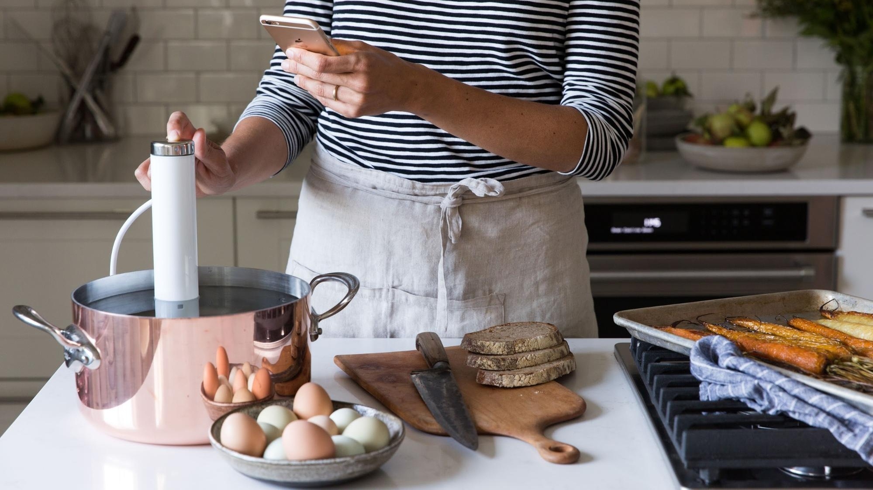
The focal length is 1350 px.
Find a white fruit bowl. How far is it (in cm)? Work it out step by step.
Location: (739, 157)
Edges: (679, 154), (800, 159)
Span in pixels = √((800 - 679)² + (159 - 154)²) = 121 px
Real span ≈ 30.3 cm
Depth = focal length × real span / span in pixels = 1350 × 30.3 / 121 = 338.1 cm
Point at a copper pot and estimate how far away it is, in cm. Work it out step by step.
Location: (175, 351)
Edges: (68, 367), (356, 291)
Span in pixels = √((356 - 68)² + (367 - 291)²) = 298 px
Real span ≈ 33.8 cm
Depth = focal length × real span / span in pixels = 1350 × 33.8 / 298 = 153.1 cm
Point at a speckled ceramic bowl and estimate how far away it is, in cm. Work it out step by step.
Location: (311, 467)
Edges: (222, 456), (396, 449)
Span in pixels = √((396 - 222)² + (456 - 449)²) = 174 px
Real span ≈ 18.3 cm
Depth = focal length × real span / span in pixels = 1350 × 18.3 / 174 = 142.0 cm
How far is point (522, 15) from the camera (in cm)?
213.8
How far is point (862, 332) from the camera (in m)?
1.71
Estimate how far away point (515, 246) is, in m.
2.21
